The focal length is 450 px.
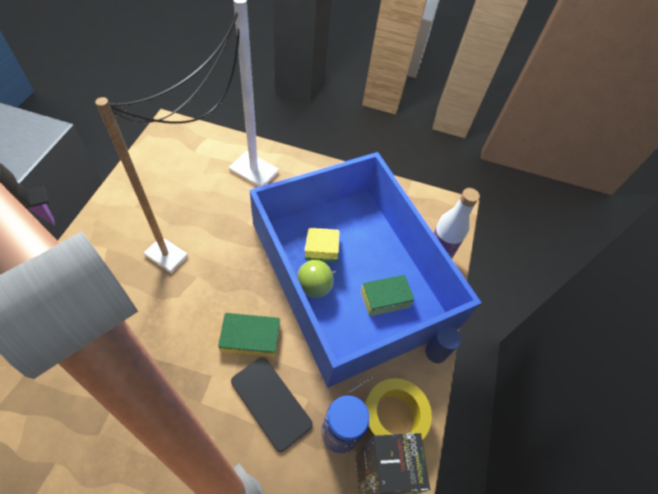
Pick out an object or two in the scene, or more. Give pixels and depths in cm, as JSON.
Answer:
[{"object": "phone", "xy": [271, 404], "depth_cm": 80.1}, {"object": "jar", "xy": [345, 424], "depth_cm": 68.0}, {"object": "box", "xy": [392, 465], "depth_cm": 60.0}]

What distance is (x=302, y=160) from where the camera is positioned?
113.4 cm

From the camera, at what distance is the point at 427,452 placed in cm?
78.8

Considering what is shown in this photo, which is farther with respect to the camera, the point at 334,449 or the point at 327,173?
the point at 327,173

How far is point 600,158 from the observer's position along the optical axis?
2.001m

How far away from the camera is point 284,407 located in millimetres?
800

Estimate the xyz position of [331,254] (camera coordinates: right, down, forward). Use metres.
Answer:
(0.004, 0.016, 0.906)

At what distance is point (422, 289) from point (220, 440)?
19.34 inches

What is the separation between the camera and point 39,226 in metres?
0.319

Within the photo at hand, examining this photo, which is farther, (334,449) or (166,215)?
(166,215)

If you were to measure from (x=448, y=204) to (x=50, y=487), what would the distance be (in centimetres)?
95.7

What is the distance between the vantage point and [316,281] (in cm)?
87.0

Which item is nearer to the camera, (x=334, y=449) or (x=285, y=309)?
(x=334, y=449)

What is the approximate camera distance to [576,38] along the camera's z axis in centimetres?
163.3

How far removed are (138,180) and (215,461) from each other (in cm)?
46.6

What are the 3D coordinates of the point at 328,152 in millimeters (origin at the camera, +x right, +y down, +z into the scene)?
(-2, -448, 2143)

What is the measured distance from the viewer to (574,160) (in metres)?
2.052

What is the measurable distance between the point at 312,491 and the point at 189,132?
874mm
